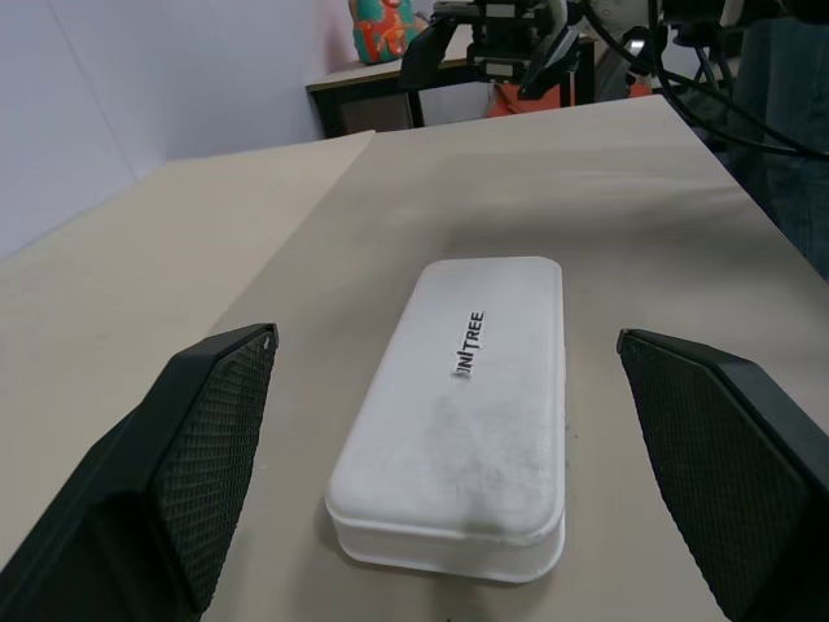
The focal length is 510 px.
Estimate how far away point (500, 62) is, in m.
0.337
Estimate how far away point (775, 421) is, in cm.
6.3
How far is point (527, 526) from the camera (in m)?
0.162
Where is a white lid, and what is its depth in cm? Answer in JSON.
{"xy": [454, 454], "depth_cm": 19.2}
